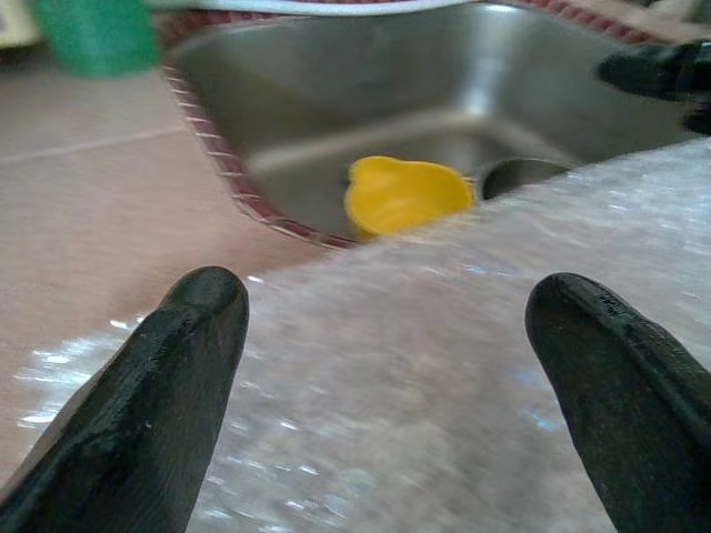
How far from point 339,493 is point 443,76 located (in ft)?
1.64

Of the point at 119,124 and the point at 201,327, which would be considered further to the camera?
the point at 119,124

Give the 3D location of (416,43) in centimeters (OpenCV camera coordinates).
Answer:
(5.8, -23.4, 46.3)

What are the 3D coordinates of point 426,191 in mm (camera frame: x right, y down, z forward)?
(58, -68, 397)

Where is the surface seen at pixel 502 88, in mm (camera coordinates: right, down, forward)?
(167, -212, 524)

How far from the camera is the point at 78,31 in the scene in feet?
0.81

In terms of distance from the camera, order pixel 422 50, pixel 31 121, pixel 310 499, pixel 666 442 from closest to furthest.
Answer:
pixel 666 442, pixel 310 499, pixel 31 121, pixel 422 50

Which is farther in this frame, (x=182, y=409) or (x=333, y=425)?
(x=333, y=425)

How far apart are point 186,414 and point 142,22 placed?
10.69 inches

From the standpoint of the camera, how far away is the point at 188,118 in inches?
9.63

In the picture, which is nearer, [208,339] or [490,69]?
[208,339]

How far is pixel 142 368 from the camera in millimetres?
63

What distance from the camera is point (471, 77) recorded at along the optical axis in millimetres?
520

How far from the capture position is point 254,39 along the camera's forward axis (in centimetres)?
38.2

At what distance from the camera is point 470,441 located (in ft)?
0.35

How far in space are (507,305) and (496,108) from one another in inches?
18.37

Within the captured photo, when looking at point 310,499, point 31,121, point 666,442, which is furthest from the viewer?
point 31,121

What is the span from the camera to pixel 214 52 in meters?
0.36

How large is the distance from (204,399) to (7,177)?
0.634 feet

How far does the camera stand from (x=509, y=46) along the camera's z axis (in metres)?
0.49

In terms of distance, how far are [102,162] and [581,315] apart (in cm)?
21.7

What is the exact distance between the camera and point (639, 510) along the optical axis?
0.217 ft

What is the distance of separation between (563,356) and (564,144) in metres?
0.48
